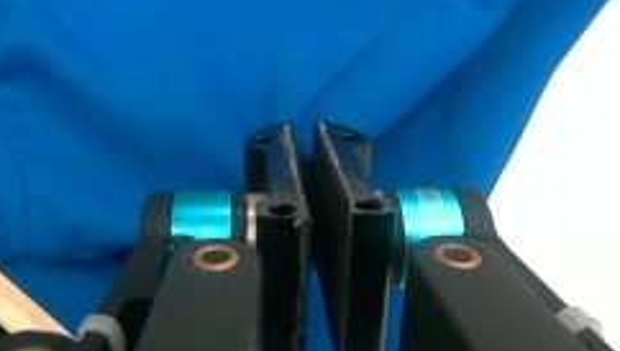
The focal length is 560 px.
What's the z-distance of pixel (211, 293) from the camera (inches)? ~2.5 in.
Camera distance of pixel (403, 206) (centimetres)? ~8.8 cm.
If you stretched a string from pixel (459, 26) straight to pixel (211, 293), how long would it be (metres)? ~0.126 m.
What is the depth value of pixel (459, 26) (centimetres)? ~16.3 cm.
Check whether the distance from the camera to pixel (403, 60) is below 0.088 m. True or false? False.
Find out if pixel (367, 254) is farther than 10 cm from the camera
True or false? False.
